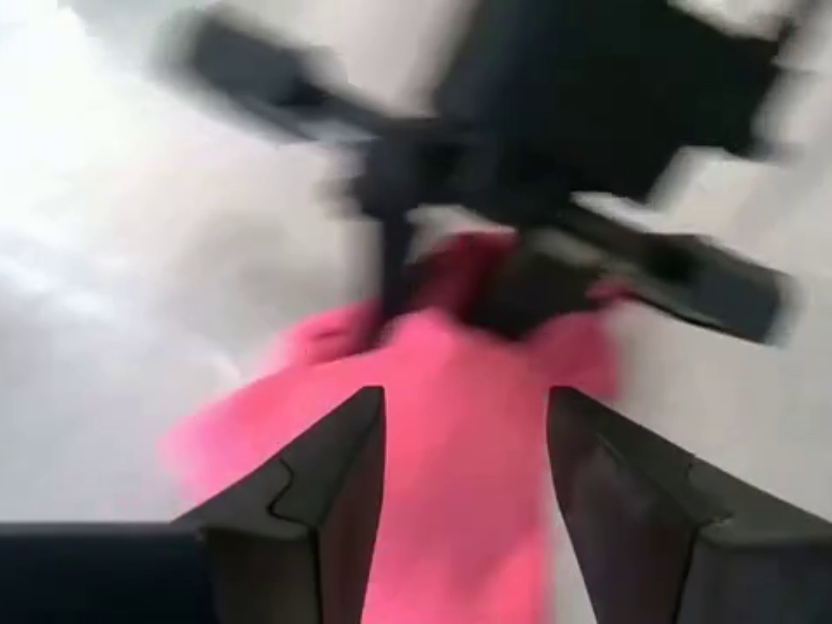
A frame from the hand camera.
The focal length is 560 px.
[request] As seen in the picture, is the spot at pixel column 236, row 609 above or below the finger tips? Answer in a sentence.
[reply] In the picture, the spot at pixel column 236, row 609 is below the finger tips.
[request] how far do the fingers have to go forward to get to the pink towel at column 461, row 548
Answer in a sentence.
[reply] It's 4.1 cm.
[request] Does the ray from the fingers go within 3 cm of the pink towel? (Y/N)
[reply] N.
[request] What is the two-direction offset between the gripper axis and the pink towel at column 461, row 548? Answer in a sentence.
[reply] It's 0.2 cm to the right and 7.0 cm down in the gripper's frame.
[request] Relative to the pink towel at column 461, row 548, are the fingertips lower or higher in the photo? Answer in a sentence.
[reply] In the photo, the fingertips appear higher than the pink towel at column 461, row 548.
